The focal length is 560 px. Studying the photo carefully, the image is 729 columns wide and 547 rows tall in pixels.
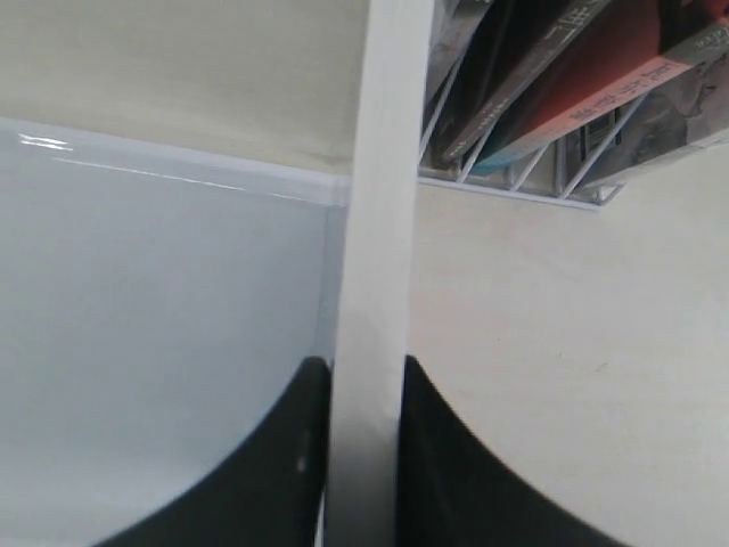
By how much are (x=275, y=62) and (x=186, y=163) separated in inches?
3.09

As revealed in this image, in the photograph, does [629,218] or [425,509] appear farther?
[629,218]

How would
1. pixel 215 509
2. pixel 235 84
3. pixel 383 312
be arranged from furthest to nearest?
pixel 235 84
pixel 383 312
pixel 215 509

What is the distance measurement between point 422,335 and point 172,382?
0.434ft

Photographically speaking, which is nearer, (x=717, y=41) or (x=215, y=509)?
(x=215, y=509)

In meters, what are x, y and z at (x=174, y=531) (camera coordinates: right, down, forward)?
(-0.020, 0.030, 0.060)

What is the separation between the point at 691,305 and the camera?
1.159 feet

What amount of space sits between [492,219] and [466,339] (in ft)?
0.239

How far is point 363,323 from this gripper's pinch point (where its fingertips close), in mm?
35

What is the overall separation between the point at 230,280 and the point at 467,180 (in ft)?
0.488

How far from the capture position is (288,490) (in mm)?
71

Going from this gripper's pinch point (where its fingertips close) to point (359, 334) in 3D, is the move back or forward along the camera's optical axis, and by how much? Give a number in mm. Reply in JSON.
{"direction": "back", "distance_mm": 29}

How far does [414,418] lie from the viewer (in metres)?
0.091

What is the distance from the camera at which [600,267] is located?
34.4 centimetres

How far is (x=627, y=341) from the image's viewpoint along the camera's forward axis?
1.114 ft

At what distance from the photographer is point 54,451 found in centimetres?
26.1

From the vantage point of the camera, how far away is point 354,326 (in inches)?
3.57

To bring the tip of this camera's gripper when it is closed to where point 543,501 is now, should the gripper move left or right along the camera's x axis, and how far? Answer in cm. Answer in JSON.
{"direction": "right", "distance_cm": 2.3}

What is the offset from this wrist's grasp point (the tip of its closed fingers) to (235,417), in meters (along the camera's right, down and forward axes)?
(-0.063, 0.052, 0.160)

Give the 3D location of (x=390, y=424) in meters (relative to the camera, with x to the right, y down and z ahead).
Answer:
(0.004, 0.028, 0.089)

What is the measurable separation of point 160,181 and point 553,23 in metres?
0.202

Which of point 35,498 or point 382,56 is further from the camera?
point 35,498

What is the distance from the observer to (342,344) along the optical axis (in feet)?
0.295

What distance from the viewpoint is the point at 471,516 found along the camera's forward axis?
6.5 cm

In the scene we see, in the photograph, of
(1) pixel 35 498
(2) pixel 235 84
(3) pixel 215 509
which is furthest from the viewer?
(2) pixel 235 84

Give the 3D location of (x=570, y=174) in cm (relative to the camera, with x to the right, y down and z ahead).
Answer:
(12.5, -4.5, 34.0)
